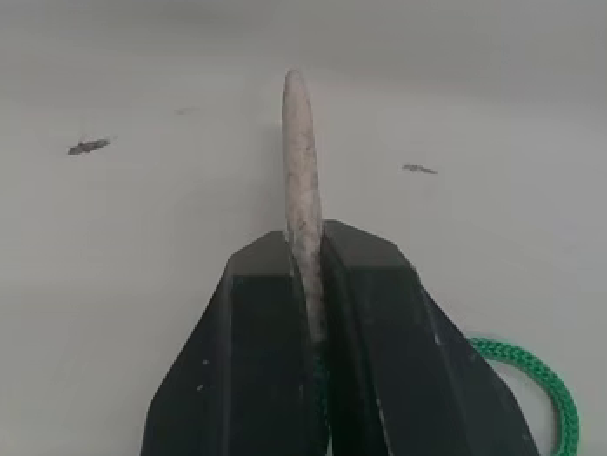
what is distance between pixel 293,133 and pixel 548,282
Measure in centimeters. Around 4.7 cm.
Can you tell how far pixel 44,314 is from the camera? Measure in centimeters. Around 10.4 cm.
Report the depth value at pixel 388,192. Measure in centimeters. Around 11.8 cm.
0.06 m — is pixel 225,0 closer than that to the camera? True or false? False.
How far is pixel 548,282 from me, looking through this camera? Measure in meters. Around 0.111 m.
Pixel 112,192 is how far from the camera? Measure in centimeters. Around 11.5 cm.
